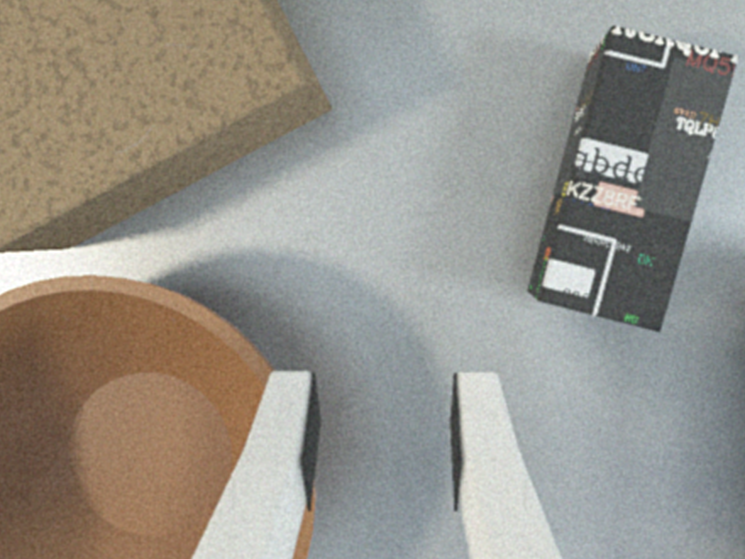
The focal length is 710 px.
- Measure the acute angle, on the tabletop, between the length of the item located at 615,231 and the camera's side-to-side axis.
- 76 deg
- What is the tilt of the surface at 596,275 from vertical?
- 90 deg
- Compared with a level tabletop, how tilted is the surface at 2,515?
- 43 deg
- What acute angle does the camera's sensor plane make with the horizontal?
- 8 deg
